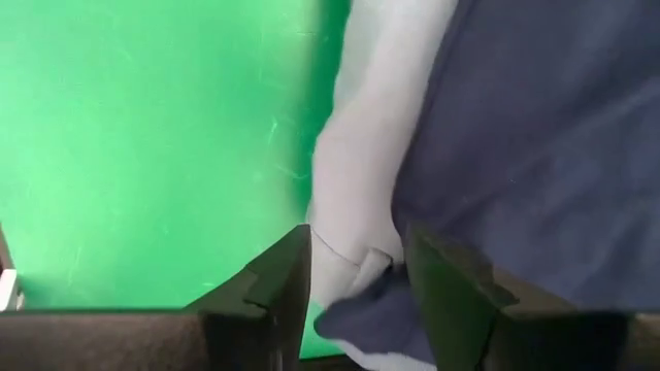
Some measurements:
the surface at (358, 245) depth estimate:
0.165 m
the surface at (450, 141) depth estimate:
0.133 m
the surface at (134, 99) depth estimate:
0.200 m
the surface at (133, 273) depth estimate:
0.239 m
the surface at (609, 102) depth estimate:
0.129 m
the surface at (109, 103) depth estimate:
0.199 m
